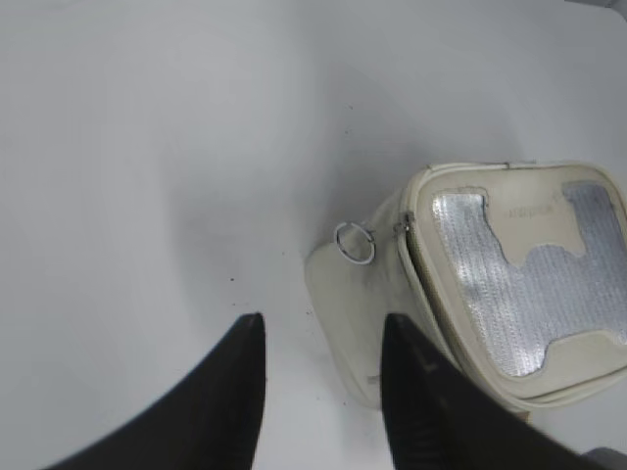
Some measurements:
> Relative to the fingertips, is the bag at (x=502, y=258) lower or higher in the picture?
The bag at (x=502, y=258) is higher in the picture.
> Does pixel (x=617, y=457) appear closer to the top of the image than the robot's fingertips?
No.
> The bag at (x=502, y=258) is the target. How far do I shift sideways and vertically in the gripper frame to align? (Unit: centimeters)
Move the gripper 10.7 centimeters to the right and 4.8 centimeters down.
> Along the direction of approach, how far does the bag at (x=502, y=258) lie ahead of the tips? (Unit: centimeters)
Approx. 15.8 centimeters.
